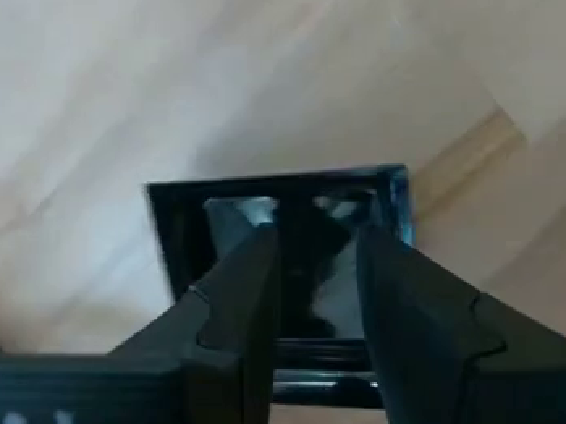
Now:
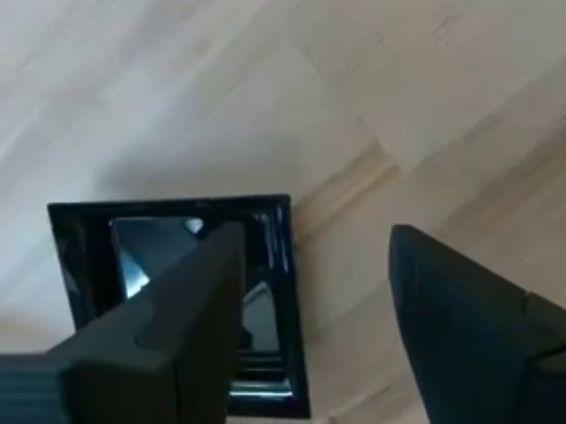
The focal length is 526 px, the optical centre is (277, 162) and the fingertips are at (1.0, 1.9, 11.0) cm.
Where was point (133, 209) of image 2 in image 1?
[229, 188]
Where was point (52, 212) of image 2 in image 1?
[148, 193]
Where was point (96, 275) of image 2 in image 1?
[197, 256]
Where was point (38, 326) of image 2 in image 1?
[133, 312]
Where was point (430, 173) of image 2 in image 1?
[564, 139]
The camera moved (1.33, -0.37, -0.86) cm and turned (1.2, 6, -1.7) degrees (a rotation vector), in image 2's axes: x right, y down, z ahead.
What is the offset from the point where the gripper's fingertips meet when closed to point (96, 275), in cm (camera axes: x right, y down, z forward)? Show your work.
Same point in image 1: (197, 256)
Lens distortion: small
With the camera's turn undone = (197, 256) rotated by (-1.2, -6, 1.7) degrees = (136, 266)
Disparity in x = 136 - 96 = 40 px
Pixels from centre = 136 - 277 = -141 px
Depth = (focal length * move right - pixels from centre * move ahead) / disparity = (526 * 1.33 - (-141) * (-0.86)) / 40 = (699.58 - 121.26) / 40 = 578.32 / 40 = 14.5 cm
Right of the camera = (x - centre x) * depth / focal length = (96 - 277) * 14.5 / 526 = -5.0 cm
Down from the camera = (y - centre y) * depth / focal length = (275 - 162) * 14.5 / 526 = 3.1 cm
Offset = (right, down, depth) - fingertips = (-5.0, 3.1, 14.5) - (1.0, 1.9, 11.0) = (-6.0, 1.2, 3.5) cm
Would closing now pinch that exact spot? no
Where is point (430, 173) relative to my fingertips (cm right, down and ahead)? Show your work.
Same point in image 1: (564, 139)
Lens distortion: small
With the camera's turn undone = (564, 139) rotated by (-1.2, -6, 1.7) degrees = (496, 158)
Disparity in x = 496 - 430 = 66 px
Pixels from centre = 496 - 277 = 219 px
Depth = (focal length * move right - pixels from centre * move ahead) / disparity = (526 * 1.33 - 219 * (-0.86)) / 66 = (699.58 - (-188.34)) / 66 = 887.92 / 66 = 13.5 cm
Right of the camera = (x - centre x) * depth / focal length = (430 - 277) * 13.5 / 526 = 3.9 cm
Down from the camera = (y - centre y) * depth / focal length = (173 - 162) * 13.5 / 526 = 0.3 cm
Offset = (right, down, depth) - fingertips = (3.9, 0.3, 13.5) - (1.0, 1.9, 11.0) = (2.9, -1.6, 2.5) cm
Would closing now pinch that exact spot? no
